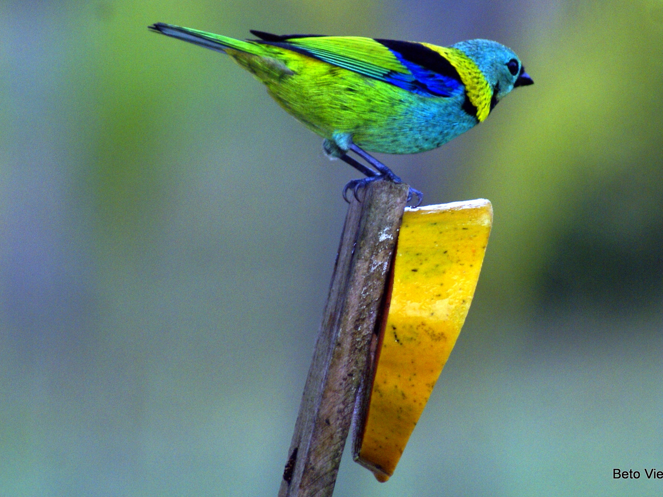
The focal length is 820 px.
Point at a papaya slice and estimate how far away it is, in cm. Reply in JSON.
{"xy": [420, 321], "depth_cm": 25.7}
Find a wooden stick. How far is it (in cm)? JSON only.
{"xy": [345, 339], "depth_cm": 26.5}
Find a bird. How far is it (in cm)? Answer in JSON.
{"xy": [372, 90], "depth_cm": 30.5}
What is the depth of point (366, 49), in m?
0.316
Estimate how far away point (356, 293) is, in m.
0.266
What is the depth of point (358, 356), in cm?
26.7
